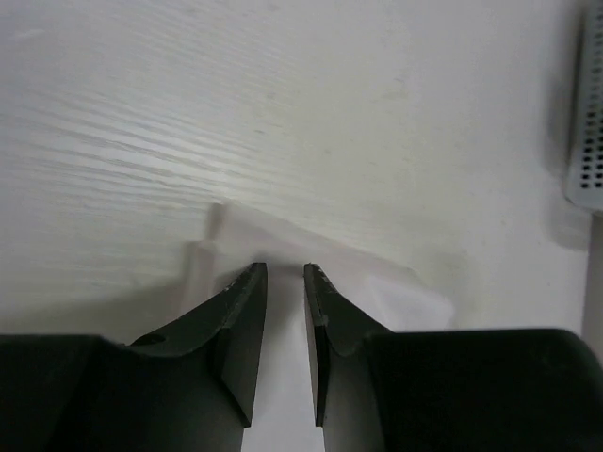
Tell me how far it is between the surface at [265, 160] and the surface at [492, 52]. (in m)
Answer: 0.251
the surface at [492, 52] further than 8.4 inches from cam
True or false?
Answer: True
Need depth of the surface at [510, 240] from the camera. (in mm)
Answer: 347
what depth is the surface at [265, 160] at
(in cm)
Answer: 16.2
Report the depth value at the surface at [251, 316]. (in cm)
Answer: 12.2
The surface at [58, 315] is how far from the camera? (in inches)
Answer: 4.5
